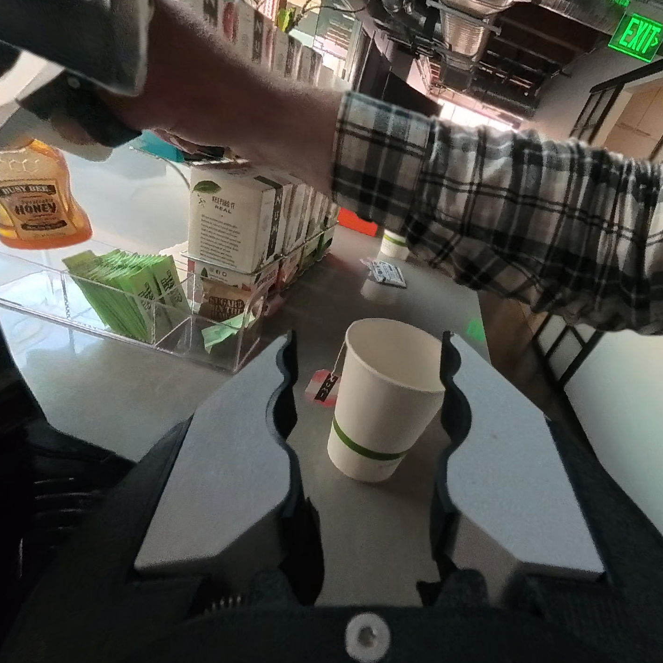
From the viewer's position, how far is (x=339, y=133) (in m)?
0.28

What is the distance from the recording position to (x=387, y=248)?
84.7 centimetres

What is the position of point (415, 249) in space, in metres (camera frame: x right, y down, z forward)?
(0.070, -0.063, 0.311)

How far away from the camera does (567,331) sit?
3059 mm

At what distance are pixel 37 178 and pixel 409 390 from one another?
1.009 feet

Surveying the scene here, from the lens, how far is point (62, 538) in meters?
0.20

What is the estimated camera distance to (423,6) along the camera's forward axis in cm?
537.7

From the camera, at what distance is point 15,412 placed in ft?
0.81

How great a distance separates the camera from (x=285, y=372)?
0.11 metres

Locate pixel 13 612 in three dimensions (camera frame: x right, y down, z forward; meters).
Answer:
(-0.136, 0.123, 0.164)

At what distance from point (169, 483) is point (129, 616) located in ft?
0.08

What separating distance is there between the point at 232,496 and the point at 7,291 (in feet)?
1.38

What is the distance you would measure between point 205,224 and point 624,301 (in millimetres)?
366

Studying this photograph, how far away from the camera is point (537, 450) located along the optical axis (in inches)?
2.97

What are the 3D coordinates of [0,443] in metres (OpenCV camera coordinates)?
(-0.187, 0.067, 0.231)

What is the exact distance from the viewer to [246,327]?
1.229ft
